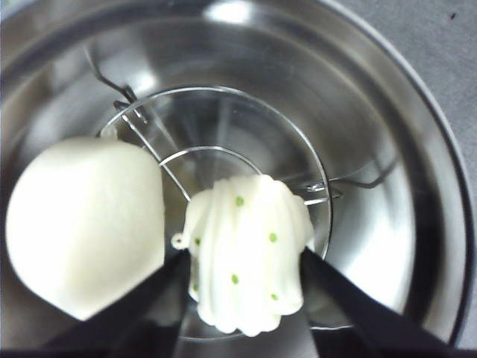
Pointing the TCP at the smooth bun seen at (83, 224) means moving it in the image up.
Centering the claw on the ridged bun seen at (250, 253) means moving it 0.1 centimetres right and 1.0 centimetres up.
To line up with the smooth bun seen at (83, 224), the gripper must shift left.
